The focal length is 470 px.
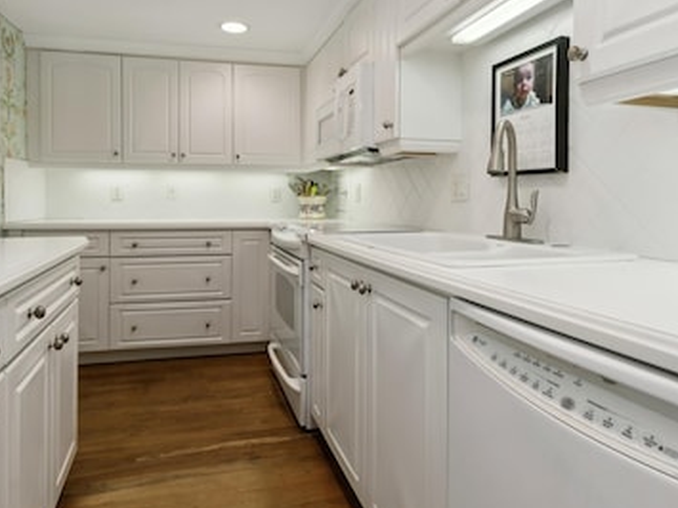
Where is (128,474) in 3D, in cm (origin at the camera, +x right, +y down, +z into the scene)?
(-81, 83, 183)

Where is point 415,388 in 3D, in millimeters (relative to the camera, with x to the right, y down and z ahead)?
(179, 317, 1183)

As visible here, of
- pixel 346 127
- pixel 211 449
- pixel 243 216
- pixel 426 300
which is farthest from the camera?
pixel 243 216

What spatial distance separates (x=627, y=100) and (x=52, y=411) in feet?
5.66

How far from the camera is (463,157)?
207 cm

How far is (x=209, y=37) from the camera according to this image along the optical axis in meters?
3.10

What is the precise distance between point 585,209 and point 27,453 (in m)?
1.68

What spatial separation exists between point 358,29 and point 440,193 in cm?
99

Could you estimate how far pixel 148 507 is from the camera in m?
1.65

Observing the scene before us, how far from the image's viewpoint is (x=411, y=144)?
2.01 metres

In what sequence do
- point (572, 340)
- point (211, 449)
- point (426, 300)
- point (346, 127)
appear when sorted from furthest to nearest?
point (346, 127)
point (211, 449)
point (426, 300)
point (572, 340)

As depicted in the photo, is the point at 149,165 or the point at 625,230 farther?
the point at 149,165

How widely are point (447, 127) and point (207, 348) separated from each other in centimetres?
226

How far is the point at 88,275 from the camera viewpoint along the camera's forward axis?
9.71 feet

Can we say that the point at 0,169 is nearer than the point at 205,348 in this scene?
Yes

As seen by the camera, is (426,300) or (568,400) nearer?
(568,400)

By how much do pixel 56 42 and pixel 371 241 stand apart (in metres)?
2.86

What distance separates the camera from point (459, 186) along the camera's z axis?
209cm

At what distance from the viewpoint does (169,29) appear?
2952 mm

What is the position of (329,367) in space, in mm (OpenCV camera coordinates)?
(-45, 427, 1865)

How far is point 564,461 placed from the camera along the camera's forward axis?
2.35 ft

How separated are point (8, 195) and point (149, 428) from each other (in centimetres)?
180

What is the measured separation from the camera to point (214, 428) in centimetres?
222
